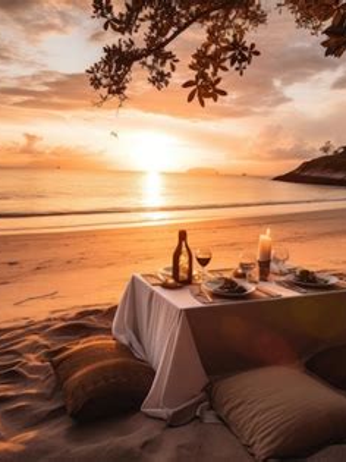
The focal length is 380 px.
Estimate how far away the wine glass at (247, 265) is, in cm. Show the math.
Edges: (246, 250), (249, 280)
Physical size ≈ 25.5 cm
Size in pixels = √((249 - 246)² + (280 - 250)²) = 30 px
Depth = focal length · physical size / size in pixels = 380 · 25.5 / 30 = 323.0 cm
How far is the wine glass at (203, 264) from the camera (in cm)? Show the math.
Edges: (199, 247), (209, 278)
Physical size ≈ 26.1 cm
Size in pixels = √((209 - 199)² + (278 - 247)²) = 33 px
Depth = focal length · physical size / size in pixels = 380 · 26.1 / 33 = 300.5 cm
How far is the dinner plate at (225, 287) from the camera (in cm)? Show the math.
Edges: (204, 283), (254, 292)
Physical size ≈ 35.8 cm
Size in pixels = √((254 - 204)² + (292 - 283)²) = 51 px
Depth = focal length · physical size / size in pixels = 380 · 35.8 / 51 = 266.7 cm
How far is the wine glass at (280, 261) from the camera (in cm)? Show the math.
Edges: (281, 246), (279, 274)
Physical size ≈ 24.8 cm
Size in pixels = √((281 - 279)² + (274 - 246)²) = 28 px
Depth = focal length · physical size / size in pixels = 380 · 24.8 / 28 = 336.6 cm
